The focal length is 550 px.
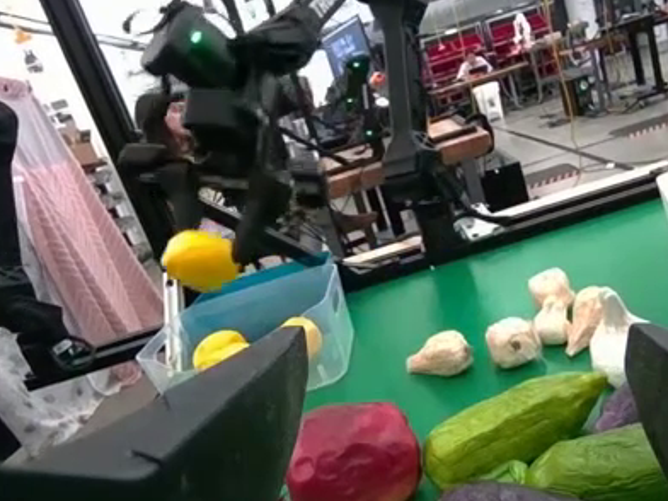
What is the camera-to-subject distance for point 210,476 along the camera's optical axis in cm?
7.1

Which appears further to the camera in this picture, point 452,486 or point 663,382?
point 452,486

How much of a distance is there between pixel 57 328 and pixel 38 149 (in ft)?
11.013

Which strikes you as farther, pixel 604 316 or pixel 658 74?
pixel 658 74

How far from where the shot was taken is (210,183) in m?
0.525

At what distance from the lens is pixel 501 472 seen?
0.999 ft

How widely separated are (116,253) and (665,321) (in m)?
4.026

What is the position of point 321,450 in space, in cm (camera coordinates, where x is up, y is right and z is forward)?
(-12.0, -0.7, 34.1)

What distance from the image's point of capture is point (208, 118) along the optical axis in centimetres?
49.8

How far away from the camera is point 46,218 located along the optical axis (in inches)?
148.16

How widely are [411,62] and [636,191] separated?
361 mm

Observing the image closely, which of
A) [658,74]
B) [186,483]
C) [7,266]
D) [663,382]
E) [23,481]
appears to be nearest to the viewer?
[23,481]

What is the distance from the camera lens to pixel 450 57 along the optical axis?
4.569 m

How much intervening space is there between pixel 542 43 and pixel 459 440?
484.4 cm

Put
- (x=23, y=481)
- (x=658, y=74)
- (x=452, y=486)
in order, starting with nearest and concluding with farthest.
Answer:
(x=23, y=481)
(x=452, y=486)
(x=658, y=74)

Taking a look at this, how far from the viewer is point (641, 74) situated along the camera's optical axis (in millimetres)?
4387

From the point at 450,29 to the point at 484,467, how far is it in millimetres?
4718

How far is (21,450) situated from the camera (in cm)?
345.5

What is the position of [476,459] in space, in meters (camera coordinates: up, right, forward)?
(-0.121, 0.082, 0.318)

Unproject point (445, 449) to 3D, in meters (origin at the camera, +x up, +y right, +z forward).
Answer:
(-0.116, 0.065, 0.323)

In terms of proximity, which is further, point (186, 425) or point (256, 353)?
point (256, 353)

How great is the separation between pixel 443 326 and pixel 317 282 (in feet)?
0.547

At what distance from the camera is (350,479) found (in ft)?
1.089
